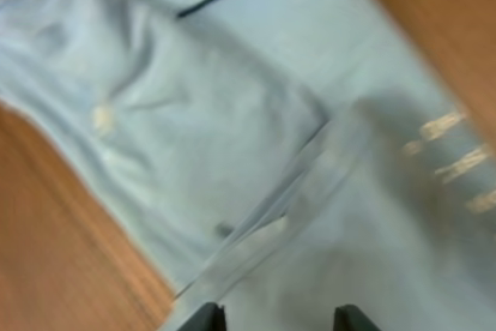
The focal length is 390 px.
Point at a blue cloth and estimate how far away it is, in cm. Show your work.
Position in the image: (253, 122)
Edges: (174, 312), (451, 95)
Size in the image = sqrt((451 - 174)^2 + (312 - 95)^2) = 352 px
Physical size ≈ 19.7 cm
Distance from the camera = focal length * physical size / size in the image = 390 * 19.7 / 352 = 21.8 cm
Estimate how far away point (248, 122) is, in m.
0.20
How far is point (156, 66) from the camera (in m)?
0.20
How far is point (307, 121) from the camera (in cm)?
19.6
